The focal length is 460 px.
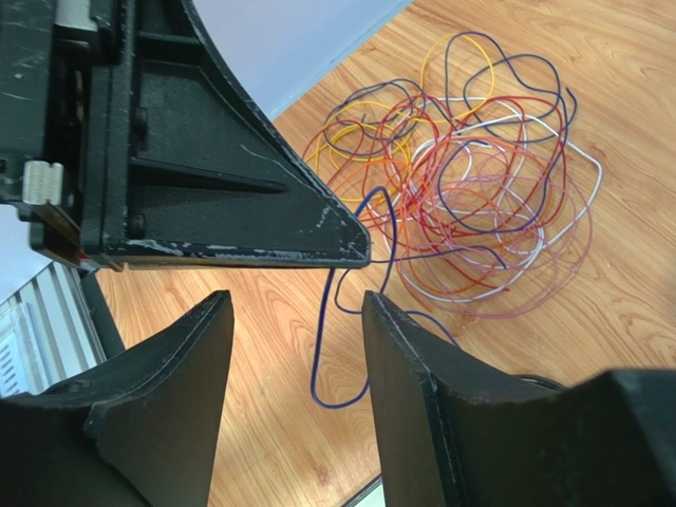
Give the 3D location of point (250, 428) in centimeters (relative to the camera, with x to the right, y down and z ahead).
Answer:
(-7.8, 15.7, 40.2)

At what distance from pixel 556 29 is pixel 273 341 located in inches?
16.45

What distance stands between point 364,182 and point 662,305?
0.263 m

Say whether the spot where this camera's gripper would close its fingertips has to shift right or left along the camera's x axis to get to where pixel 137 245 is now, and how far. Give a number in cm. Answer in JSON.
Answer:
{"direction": "left", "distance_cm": 3.7}

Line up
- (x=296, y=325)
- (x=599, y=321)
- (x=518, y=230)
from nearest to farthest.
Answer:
(x=599, y=321), (x=518, y=230), (x=296, y=325)

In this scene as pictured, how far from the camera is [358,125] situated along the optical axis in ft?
1.637

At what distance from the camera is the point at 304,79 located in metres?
0.557

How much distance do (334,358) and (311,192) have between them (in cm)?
28.3

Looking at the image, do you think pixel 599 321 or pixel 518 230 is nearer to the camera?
pixel 599 321

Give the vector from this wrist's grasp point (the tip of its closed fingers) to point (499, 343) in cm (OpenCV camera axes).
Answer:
(14.0, 5.5, 22.2)

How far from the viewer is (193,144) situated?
0.130m

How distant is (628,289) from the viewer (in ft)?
1.180

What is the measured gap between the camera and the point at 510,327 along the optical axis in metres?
0.373

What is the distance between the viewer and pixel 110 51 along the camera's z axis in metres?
0.110

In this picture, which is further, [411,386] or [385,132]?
[385,132]

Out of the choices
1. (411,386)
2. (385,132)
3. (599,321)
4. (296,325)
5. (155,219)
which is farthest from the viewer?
(385,132)

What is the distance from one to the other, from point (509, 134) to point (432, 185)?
3.34 inches

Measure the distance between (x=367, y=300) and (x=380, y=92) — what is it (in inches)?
16.46

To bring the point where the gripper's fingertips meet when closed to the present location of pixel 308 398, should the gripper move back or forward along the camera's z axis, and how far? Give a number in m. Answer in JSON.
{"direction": "forward", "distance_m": 0.249}

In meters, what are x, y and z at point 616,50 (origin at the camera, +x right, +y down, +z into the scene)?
(0.257, -0.189, 0.441)

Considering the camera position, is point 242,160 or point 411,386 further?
point 242,160

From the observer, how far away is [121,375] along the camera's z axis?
7.8 cm

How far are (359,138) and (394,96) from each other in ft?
0.201

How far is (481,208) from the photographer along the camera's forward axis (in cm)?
41.8

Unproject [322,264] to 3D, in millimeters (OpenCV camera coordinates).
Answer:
(-5, 4, 145)

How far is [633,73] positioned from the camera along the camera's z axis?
1.402 feet

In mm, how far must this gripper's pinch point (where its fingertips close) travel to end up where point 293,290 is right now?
297
